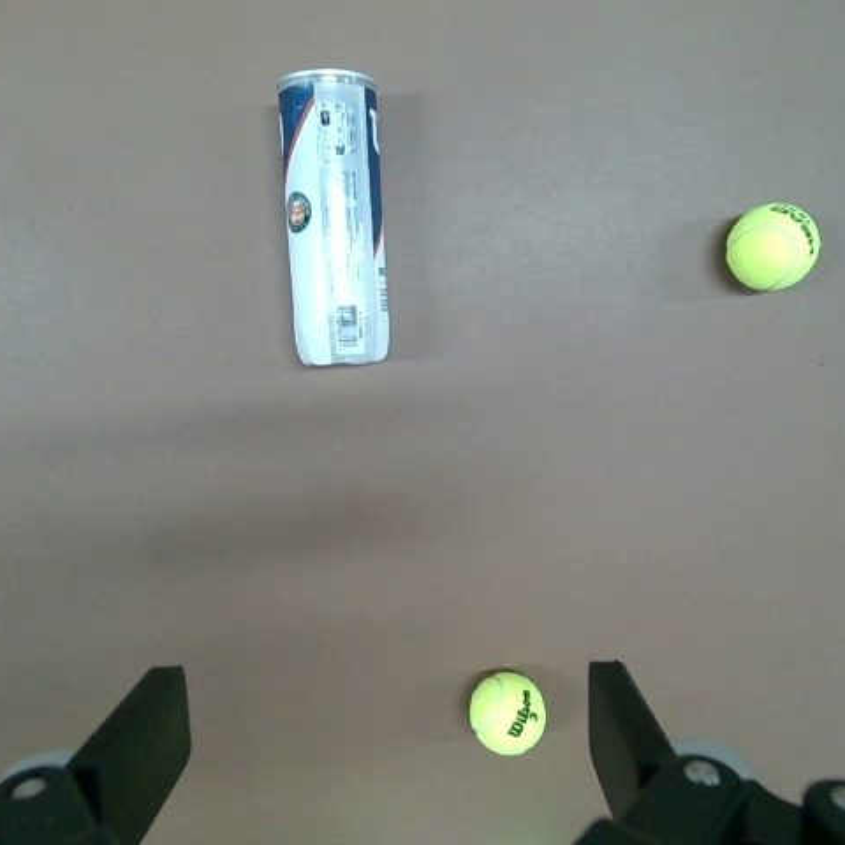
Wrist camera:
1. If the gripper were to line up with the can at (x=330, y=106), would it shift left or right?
left
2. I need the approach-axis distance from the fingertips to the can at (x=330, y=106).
13.8 in
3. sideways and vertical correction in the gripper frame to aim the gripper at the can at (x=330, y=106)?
left: 2.4 in, up: 9.8 in
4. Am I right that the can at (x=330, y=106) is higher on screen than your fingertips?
yes
